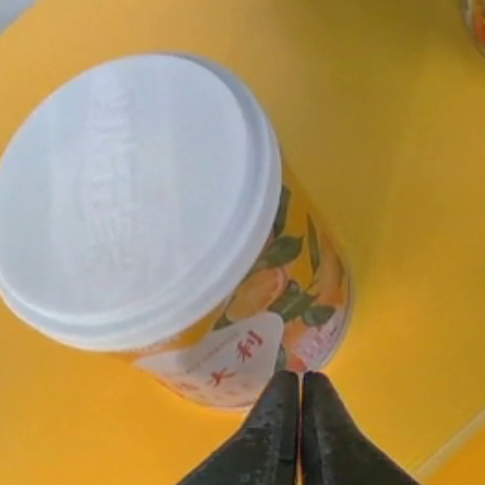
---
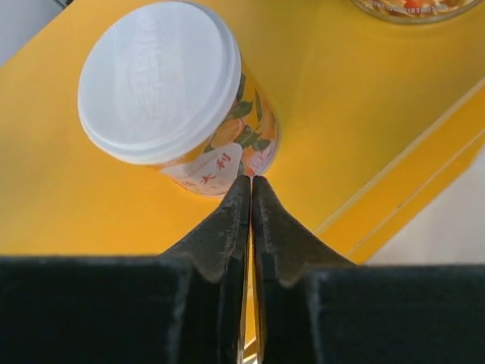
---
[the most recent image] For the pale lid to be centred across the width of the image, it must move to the right.
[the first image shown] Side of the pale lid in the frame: left.
